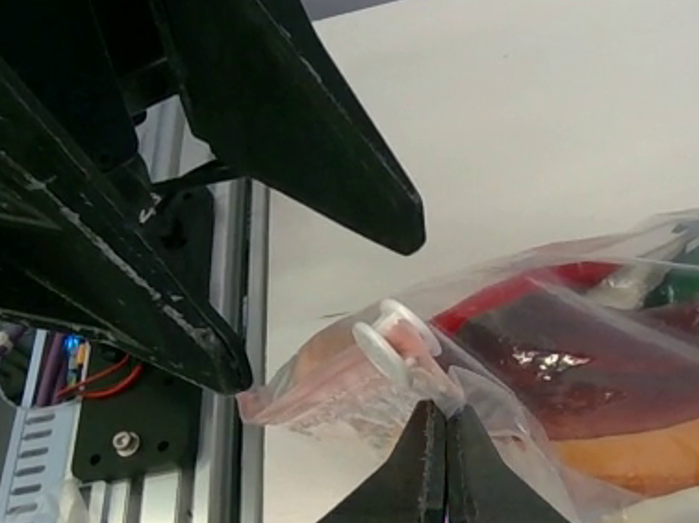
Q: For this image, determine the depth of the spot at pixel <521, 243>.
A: 0.416 m
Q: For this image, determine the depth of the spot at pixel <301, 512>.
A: 0.364 m
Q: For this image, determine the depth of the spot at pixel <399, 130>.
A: 0.502 m
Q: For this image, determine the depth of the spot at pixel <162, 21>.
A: 0.171 m
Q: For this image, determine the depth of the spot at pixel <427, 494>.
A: 0.093 m
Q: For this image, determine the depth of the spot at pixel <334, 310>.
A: 0.430 m
